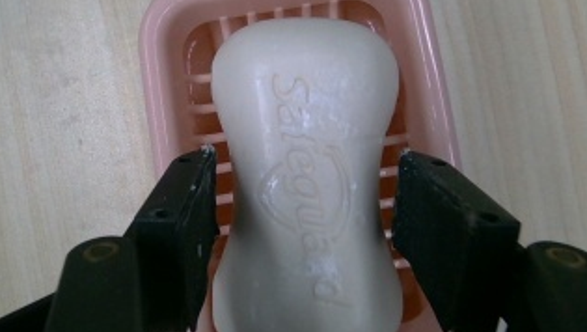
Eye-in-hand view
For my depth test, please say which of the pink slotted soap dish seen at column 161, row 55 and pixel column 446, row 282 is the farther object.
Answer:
The pink slotted soap dish seen at column 161, row 55.
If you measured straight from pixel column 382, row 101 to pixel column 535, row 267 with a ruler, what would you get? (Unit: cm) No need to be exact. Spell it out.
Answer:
Five centimetres.
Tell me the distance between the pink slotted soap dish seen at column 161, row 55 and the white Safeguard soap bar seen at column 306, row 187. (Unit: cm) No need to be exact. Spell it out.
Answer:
Six centimetres.
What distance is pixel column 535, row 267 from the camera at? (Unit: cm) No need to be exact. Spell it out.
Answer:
Seven centimetres.
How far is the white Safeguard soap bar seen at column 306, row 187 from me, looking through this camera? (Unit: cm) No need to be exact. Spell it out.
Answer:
Ten centimetres.
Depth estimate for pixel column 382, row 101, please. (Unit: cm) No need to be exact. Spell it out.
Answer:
Ten centimetres.
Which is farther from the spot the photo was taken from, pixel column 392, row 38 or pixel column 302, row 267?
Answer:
Pixel column 392, row 38.
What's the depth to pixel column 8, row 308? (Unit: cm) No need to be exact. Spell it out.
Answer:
Fourteen centimetres.
